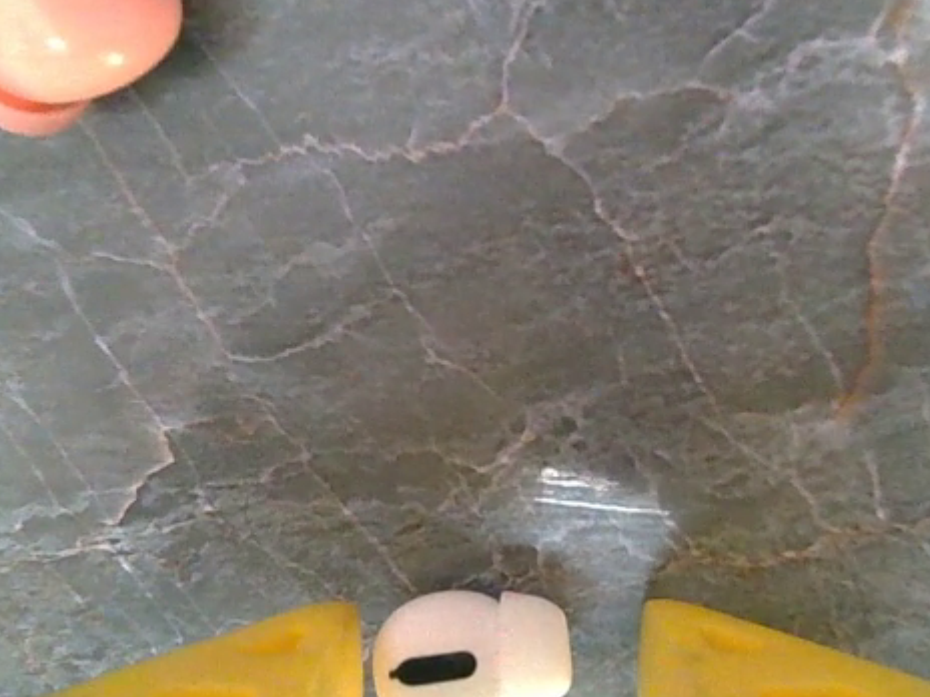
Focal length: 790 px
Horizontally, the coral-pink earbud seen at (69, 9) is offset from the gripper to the left.
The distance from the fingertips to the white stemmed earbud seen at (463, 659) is 1.0 centimeters.
